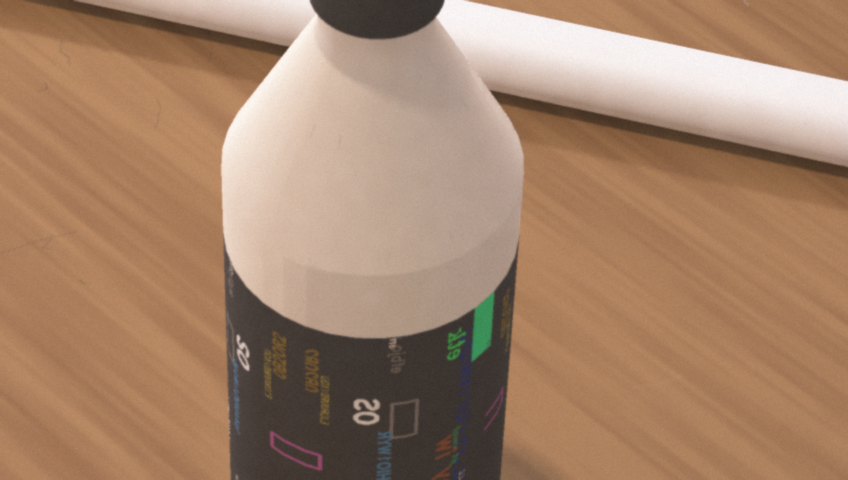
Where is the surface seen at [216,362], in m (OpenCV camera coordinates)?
(-0.058, 0.034, 0.856)

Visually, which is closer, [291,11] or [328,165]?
[328,165]

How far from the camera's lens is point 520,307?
34.38 inches

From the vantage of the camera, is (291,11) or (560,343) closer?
(560,343)

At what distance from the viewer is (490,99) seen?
69.2 cm

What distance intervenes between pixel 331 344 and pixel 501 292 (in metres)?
0.043

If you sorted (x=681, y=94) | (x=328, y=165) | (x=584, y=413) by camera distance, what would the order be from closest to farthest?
(x=328, y=165), (x=584, y=413), (x=681, y=94)

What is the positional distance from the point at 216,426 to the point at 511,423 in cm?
8.2

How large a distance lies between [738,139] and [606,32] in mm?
51

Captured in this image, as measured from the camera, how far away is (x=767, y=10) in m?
0.958

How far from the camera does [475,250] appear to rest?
68.4 cm

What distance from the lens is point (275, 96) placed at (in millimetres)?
678

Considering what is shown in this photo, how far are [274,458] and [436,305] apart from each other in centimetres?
7.4

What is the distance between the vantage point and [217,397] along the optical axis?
84.8cm

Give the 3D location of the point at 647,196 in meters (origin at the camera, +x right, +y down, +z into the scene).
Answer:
(0.066, -0.013, 0.904)

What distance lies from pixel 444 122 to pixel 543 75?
24.4cm

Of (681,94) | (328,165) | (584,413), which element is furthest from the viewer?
(681,94)

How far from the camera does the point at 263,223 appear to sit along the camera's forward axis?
0.682 meters

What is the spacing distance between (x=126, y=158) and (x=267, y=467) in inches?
7.44

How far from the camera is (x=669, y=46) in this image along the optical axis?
2.992 ft

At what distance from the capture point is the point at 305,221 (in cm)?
67.5

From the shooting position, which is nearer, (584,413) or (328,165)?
(328,165)

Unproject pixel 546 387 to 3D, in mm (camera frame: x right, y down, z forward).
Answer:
(34, 41, 854)
